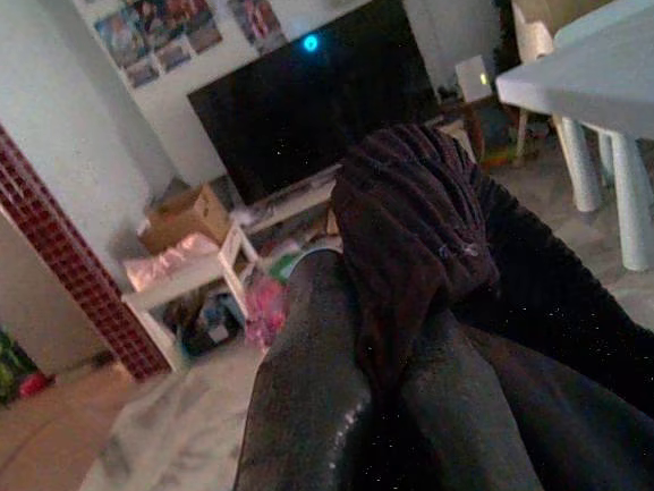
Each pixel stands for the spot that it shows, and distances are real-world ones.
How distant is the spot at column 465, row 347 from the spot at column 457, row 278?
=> 0.012m
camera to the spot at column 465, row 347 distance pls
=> 0.067m
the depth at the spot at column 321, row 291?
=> 0.079m
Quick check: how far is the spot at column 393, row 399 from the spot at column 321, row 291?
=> 0.023m
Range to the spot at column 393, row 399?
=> 0.064m
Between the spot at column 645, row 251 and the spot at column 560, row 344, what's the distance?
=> 1.184m
